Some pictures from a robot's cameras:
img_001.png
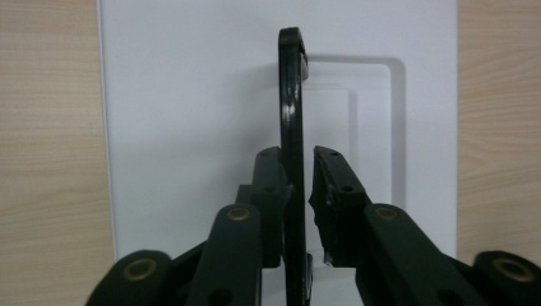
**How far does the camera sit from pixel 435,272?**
2.1in.

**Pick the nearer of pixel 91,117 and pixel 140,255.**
Pixel 140,255.

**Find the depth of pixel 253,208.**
3.0in.

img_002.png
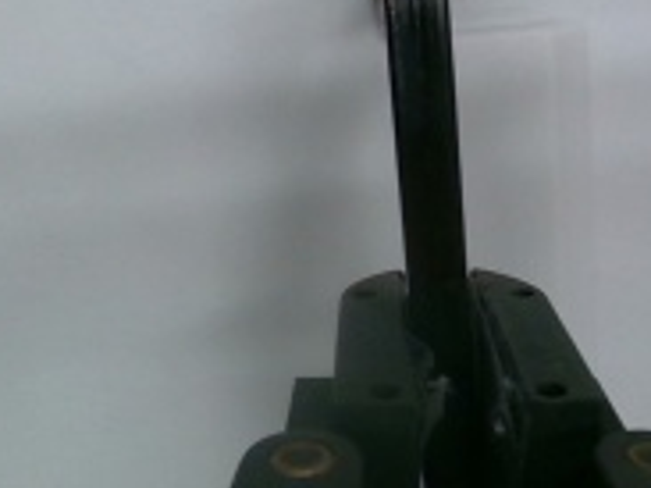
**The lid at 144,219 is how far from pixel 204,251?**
0.5in.

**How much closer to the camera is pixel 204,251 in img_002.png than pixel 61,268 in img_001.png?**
3.6in.

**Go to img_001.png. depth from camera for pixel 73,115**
9.5in.

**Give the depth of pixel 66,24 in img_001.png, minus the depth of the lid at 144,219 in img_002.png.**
3.3in.

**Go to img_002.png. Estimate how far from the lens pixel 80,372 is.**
6.2in.

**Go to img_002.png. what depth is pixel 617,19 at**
5.8in.

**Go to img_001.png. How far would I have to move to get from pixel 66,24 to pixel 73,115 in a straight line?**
3.0in.

